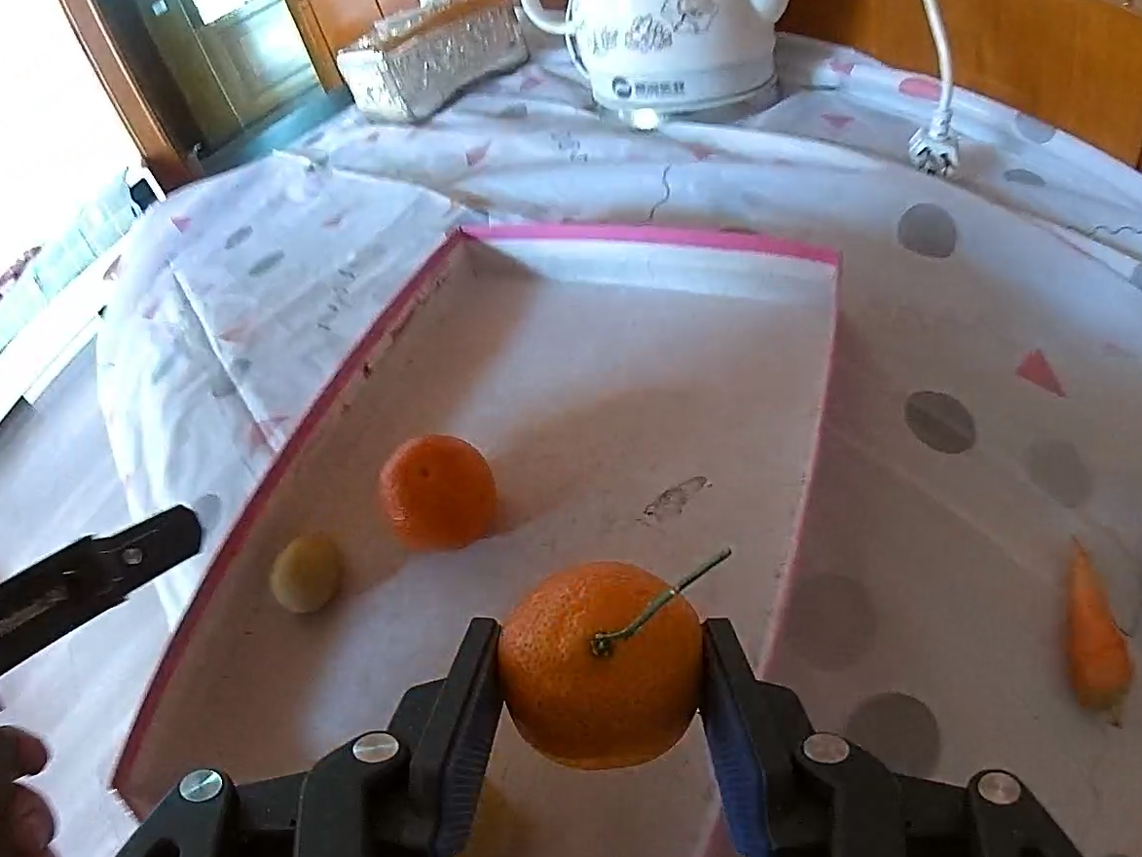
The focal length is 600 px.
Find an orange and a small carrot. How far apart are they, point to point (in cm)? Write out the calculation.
Orange: at (435, 482), depth ≈ 18.2 cm
Small carrot: at (1095, 645), depth ≈ 13.2 cm
Difference across the image ≈ 21.1 cm
Depth difference = 18.2 - 13.2 = 5.0 cm
Total distance = sqrt(difference across the image^2 + depth difference^2) = sqrt(21.1^2 + 5.0^2) = 21.7 cm
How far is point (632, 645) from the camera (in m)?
0.102
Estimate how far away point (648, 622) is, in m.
0.106
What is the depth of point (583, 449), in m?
0.219
